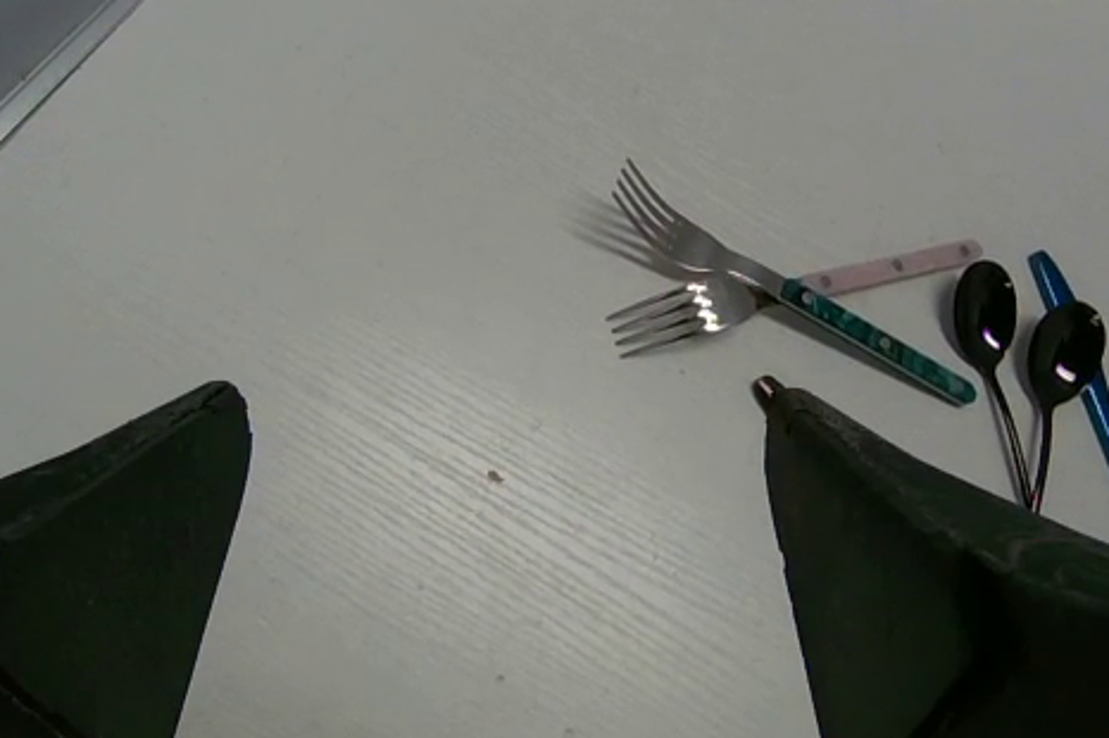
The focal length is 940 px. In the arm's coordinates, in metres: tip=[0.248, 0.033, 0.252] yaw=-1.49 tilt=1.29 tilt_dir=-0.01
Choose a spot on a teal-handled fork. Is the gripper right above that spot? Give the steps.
Teal-handled fork: at (658, 220)
Spot straight below the gripper: (355, 573)
Error right in the picture ≈ 0.131 m
Error up in the picture ≈ 0.168 m
Picture right, in the arm's axes = (cos(yaw), sin(yaw)) = (cos(-1.49), sin(-1.49)) = (0.081, -0.997)
Picture up, in the arm's axes = (-sin(yaw), cos(yaw)) = (0.997, 0.081)
Move = error right × picture right + error up × picture up = 0.131 × (0.081, -0.997) + 0.168 × (0.997, 0.081) = (0.178, -0.117) m
Target = tip + move = (0.248, 0.033) + (0.178, -0.117) = (0.426, -0.084) m
Length of the move = √(0.178² + (-0.117)²) = 0.213 m
Lined up (within 0.02 m)? 0.213 ≥ 0.02, so no
